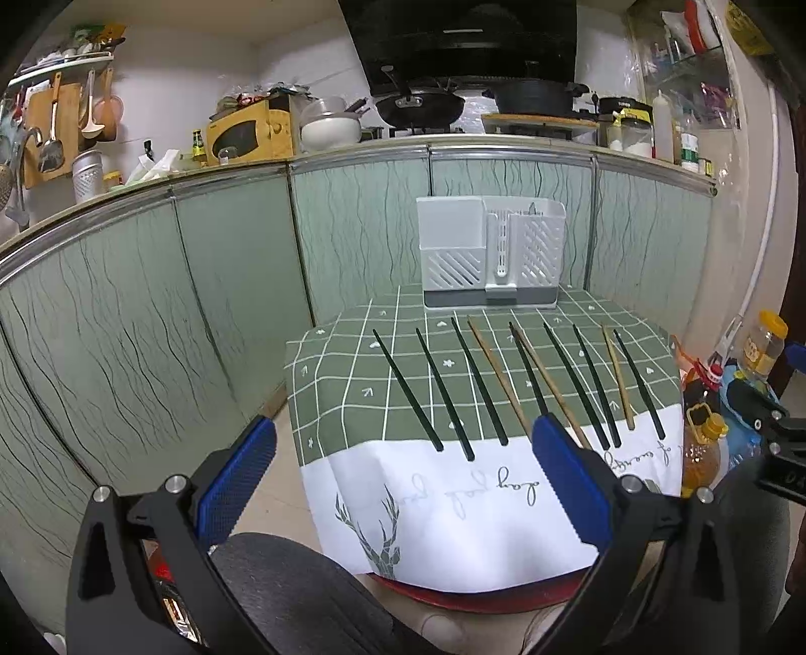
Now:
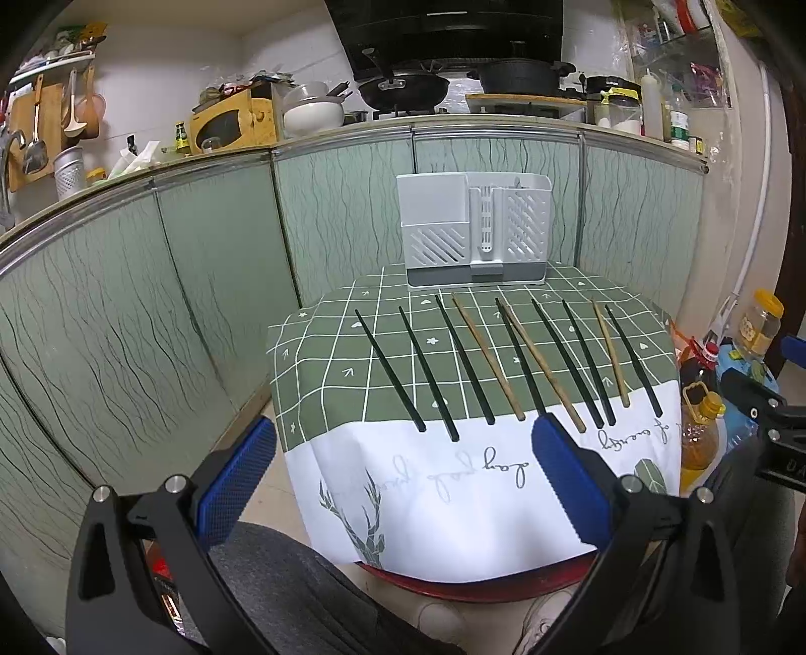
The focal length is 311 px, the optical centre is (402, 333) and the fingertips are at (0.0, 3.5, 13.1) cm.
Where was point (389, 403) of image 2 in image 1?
[408, 423]
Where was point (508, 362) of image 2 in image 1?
[521, 385]
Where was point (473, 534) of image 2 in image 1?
[485, 548]
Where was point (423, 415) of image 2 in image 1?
[440, 436]
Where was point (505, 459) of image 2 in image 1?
[517, 478]
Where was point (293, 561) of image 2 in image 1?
[317, 572]
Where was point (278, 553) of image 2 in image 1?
[301, 564]
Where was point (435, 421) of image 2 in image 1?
[452, 441]
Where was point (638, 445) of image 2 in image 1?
[641, 466]
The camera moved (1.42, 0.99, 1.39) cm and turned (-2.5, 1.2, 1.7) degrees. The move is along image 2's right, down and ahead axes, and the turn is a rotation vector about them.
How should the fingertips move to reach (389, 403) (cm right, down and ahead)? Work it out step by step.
Match in image 1: (408, 423)
Lens distortion: small
Without the rotation = (408, 423) rotated by (2.5, -1.2, -1.7) degrees = (404, 408)
Shift in x = 404 - 389 = 15 px
Pixels from centre = 404 - 402 = 2 px
Depth = (focal length * move right - pixels from centre * move ahead) / shift = (311 * 1.42 - 2 * 1.39) / 15 = (441.62 - 2.78) / 15 = 438.84 / 15 = 29.3 cm
Right of the camera = (x - centre x) * depth / focal length = (389 - 402) * 29.3 / 311 = -1.2 cm
Down from the camera = (y - centre y) * depth / focal length = (403 - 333) * 29.3 / 311 = 6.6 cm
Offset = (right, down, depth) - fingertips = (-1.2, 6.6, 29.3) - (0.0, 3.5, 13.1) = (-1.2, 3.1, 16.2) cm
Would the fingertips close on that exact spot? no
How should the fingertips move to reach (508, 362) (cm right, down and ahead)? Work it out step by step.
Match in image 1: (521, 385)
Lens distortion: small
Without the rotation = (521, 385) rotated by (2.5, -1.2, -1.7) degrees = (514, 367)
Shift in x = 514 - 508 = 6 px, too small to triangulate
Depth ~ 33.7 cm
Right of the camera ~ 12.0 cm
Down from the camera ~ 3.2 cm
Offset = (right, down, depth) - fingertips = (12.0, 3.2, 33.7) - (0.0, 3.5, 13.1) = (12.0, -0.3, 20.6) cm
Would the fingertips close on that exact spot? no
